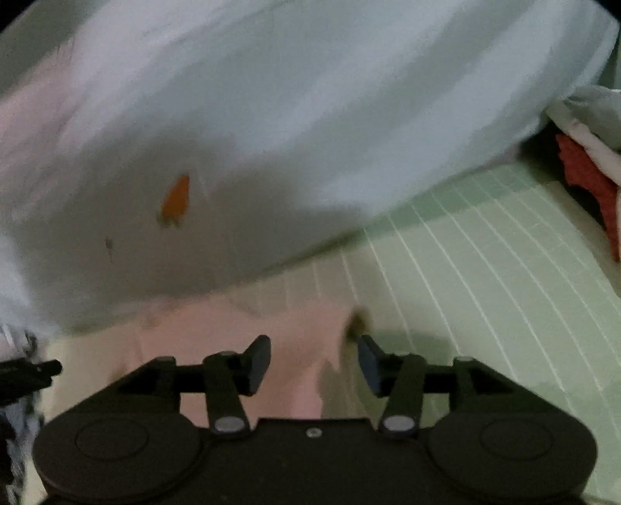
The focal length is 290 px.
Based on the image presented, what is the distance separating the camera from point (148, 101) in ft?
0.58

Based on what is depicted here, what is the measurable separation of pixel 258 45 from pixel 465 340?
295 mm

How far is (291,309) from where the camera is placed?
32.2cm

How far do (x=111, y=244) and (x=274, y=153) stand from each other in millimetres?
217

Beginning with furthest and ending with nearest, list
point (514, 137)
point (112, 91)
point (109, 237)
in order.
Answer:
point (514, 137), point (109, 237), point (112, 91)

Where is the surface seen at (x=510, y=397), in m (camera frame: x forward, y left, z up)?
(0.058, -0.051, -0.033)

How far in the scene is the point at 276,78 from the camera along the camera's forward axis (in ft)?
0.62

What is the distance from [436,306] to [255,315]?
0.20m

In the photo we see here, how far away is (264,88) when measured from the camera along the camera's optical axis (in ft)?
0.64

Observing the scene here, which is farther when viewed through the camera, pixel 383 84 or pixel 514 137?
pixel 514 137

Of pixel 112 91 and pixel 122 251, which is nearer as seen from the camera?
pixel 112 91

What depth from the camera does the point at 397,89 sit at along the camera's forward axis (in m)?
0.21

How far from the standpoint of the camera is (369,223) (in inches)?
13.73

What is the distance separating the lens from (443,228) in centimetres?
32.4

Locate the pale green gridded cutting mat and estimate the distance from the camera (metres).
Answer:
(485,272), 0.261 metres

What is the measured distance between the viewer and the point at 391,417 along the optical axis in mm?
58

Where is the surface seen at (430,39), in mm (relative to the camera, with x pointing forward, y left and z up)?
(173, -100, 201)

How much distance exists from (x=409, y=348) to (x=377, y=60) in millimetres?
250
